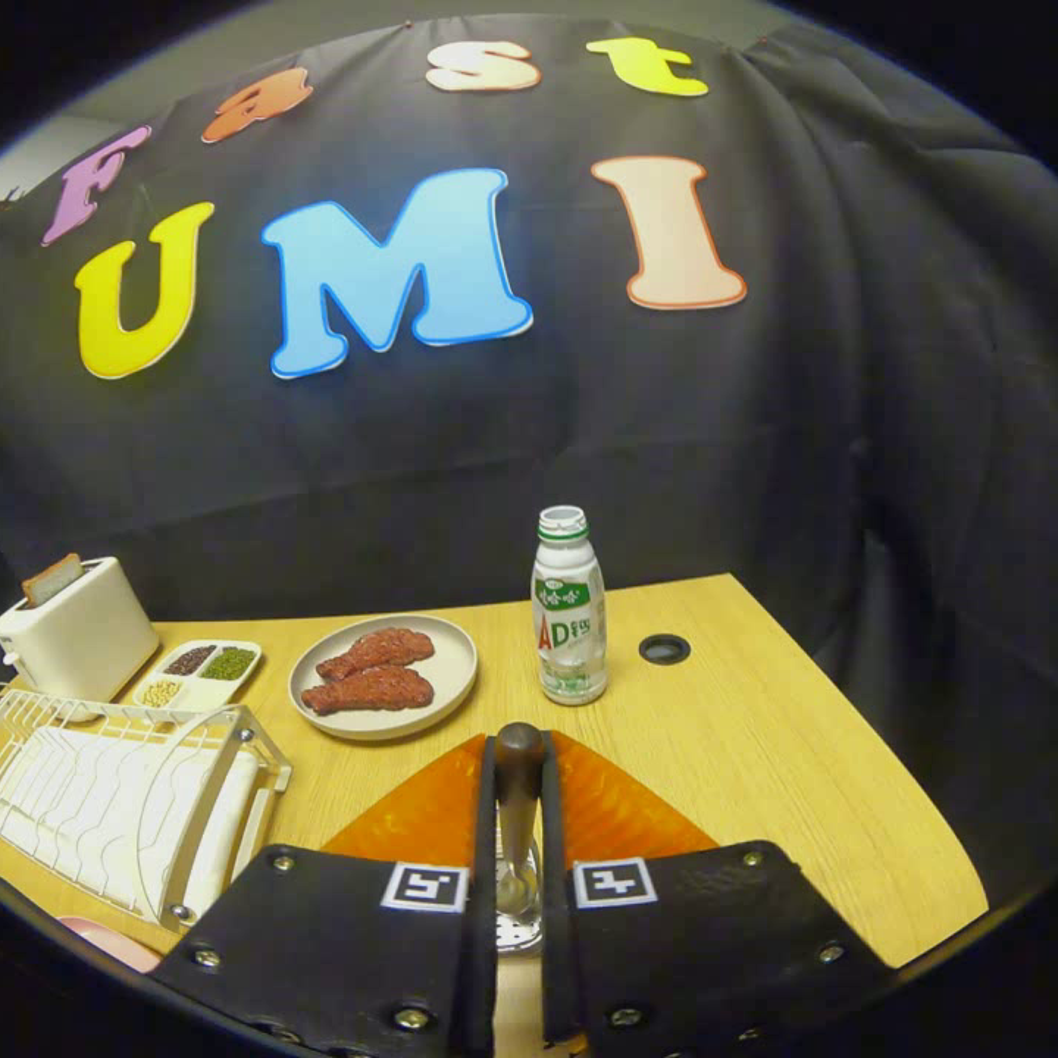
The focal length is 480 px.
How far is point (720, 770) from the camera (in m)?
0.326
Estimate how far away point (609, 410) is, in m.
0.594
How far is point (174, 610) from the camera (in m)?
0.686
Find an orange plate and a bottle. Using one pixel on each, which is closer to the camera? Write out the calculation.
Orange plate: pixel (435, 816), depth ≈ 8.8 cm
Bottle: pixel (569, 606), depth ≈ 38.2 cm
Depths: 8.8 < 38.2
Answer: orange plate
